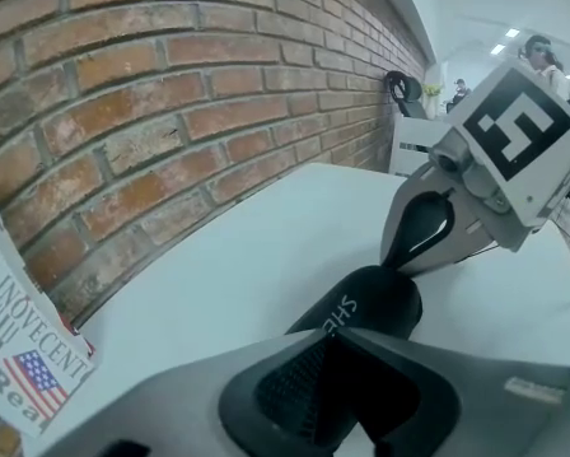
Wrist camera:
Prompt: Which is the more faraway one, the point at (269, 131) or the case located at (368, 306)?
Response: The point at (269, 131).

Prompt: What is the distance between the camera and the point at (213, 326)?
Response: About 7.3 inches.

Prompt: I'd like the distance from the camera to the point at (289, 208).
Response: About 13.3 inches.

